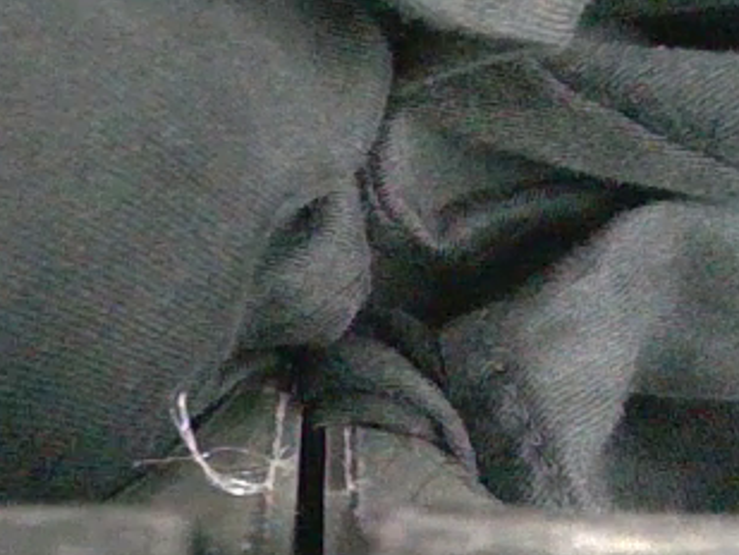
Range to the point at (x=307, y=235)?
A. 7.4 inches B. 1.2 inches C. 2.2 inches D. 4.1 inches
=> D. 4.1 inches
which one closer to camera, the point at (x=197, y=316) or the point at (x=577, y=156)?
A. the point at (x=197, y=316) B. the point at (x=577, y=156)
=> A. the point at (x=197, y=316)
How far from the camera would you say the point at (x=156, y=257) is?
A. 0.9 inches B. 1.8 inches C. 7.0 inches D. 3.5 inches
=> D. 3.5 inches
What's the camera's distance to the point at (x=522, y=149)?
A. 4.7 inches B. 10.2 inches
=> A. 4.7 inches
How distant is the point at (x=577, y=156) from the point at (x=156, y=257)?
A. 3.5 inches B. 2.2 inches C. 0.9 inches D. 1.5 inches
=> B. 2.2 inches
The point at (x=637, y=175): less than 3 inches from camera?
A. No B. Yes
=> A. No
